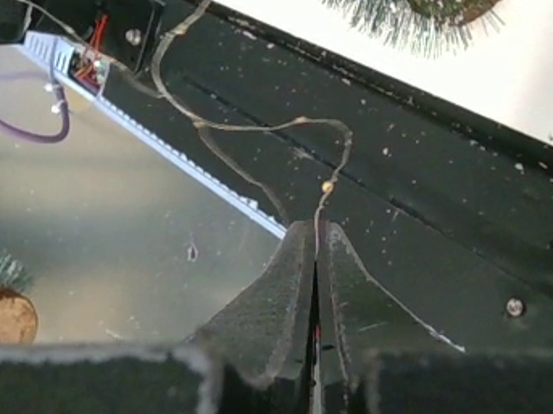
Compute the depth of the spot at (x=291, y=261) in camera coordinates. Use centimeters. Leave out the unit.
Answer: 11.3
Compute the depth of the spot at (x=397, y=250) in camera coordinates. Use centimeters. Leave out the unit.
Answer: 41.5
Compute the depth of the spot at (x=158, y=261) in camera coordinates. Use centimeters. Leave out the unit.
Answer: 57.4
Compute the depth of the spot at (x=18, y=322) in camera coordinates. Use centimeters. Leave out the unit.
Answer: 66.3
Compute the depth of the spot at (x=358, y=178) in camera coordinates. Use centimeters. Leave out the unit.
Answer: 43.3
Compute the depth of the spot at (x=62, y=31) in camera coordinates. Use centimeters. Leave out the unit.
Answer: 58.9
